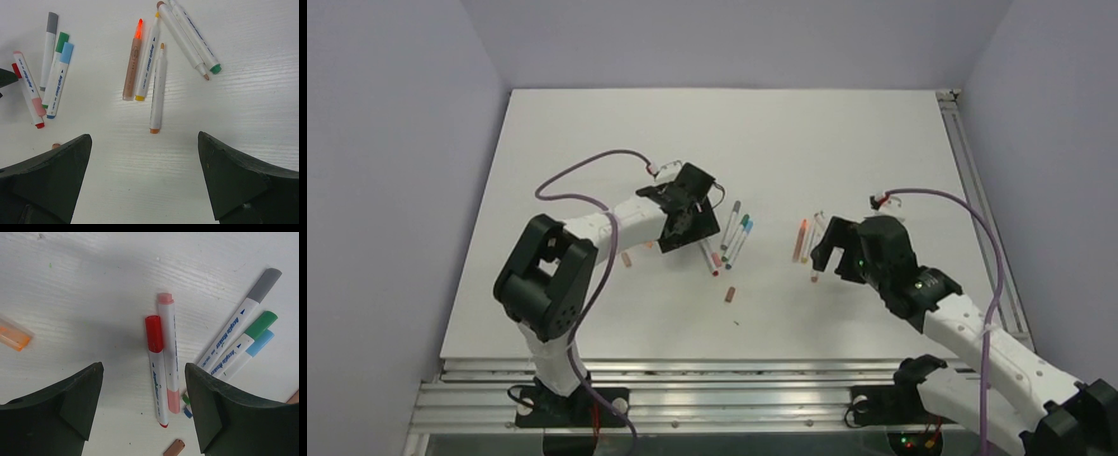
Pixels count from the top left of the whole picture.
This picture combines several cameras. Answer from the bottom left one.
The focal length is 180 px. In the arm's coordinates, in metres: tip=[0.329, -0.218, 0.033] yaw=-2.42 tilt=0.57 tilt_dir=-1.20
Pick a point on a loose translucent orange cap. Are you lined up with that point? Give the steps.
Loose translucent orange cap: at (14, 337)
Going straight down, the gripper lands at: (139, 356)
Error right in the picture ≈ -0.095 m
Error up in the picture ≈ 0.027 m
Picture right, in the arm's axes = (cos(yaw), sin(yaw)) = (cos(-2.42), sin(-2.42)) = (-0.751, -0.661)
Picture up, in the arm's axes = (-sin(yaw), cos(yaw)) = (0.661, -0.751)
Move = error right × picture right + error up × picture up = -0.095 × (-0.751, -0.661) + 0.027 × (0.661, -0.751) = (0.089, 0.043) m
Target = tip + move = (0.329, -0.218) + (0.089, 0.043) = (0.418, -0.175) m
Distance to move = √(0.089² + 0.043²) = 0.099 m
Lined up (within 0.02 m)? 0.099 ≥ 0.02, so no
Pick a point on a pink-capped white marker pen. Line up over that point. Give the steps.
Pink-capped white marker pen: at (169, 349)
Going straight down, the gripper lands at: (139, 356)
Error right in the picture ≈ 0.026 m
Error up in the picture ≈ 0.007 m
Picture right, in the arm's axes = (cos(yaw), sin(yaw)) = (cos(-2.42), sin(-2.42)) = (-0.751, -0.661)
Picture up, in the arm's axes = (-sin(yaw), cos(yaw)) = (0.661, -0.751)
Move = error right × picture right + error up × picture up = 0.026 × (-0.751, -0.661) + 0.007 × (0.661, -0.751) = (-0.015, -0.022) m
Target = tip + move = (0.329, -0.218) + (-0.015, -0.022) = (0.314, -0.240) m
Distance to move = √((-0.015)² + (-0.022)²) = 0.027 m
Lined up already (within 0.02 m)? 0.027 ≥ 0.02, so no
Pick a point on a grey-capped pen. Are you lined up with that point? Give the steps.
Grey-capped pen: at (247, 309)
Going straight down, the gripper lands at: (139, 356)
Error right in the picture ≈ 0.097 m
Error up in the picture ≈ 0.041 m
Picture right, in the arm's axes = (cos(yaw), sin(yaw)) = (cos(-2.42), sin(-2.42)) = (-0.751, -0.661)
Picture up, in the arm's axes = (-sin(yaw), cos(yaw)) = (0.661, -0.751)
Move = error right × picture right + error up × picture up = 0.097 × (-0.751, -0.661) + 0.041 × (0.661, -0.751) = (-0.046, -0.095) m
Target = tip + move = (0.329, -0.218) + (-0.046, -0.095) = (0.283, -0.313) m
Distance to move = √((-0.046)² + (-0.095)²) = 0.106 m
Lined up (within 0.02 m)? 0.106 ≥ 0.02, so no
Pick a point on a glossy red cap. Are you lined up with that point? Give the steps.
Glossy red cap: at (153, 334)
Going straight down, the gripper lands at: (139, 356)
Error right in the picture ≈ 0.012 m
Error up in the picture ≈ 0.023 m
Picture right, in the arm's axes = (cos(yaw), sin(yaw)) = (cos(-2.42), sin(-2.42)) = (-0.751, -0.661)
Picture up, in the arm's axes = (-sin(yaw), cos(yaw)) = (0.661, -0.751)
Move = error right × picture right + error up × picture up = 0.012 × (-0.751, -0.661) + 0.023 × (0.661, -0.751) = (0.006, -0.025) m
Target = tip + move = (0.329, -0.218) + (0.006, -0.025) = (0.335, -0.243) m
Distance to move = √(0.006² + (-0.025)²) = 0.026 m
Lined up (within 0.02 m)? 0.026 ≥ 0.02, so no
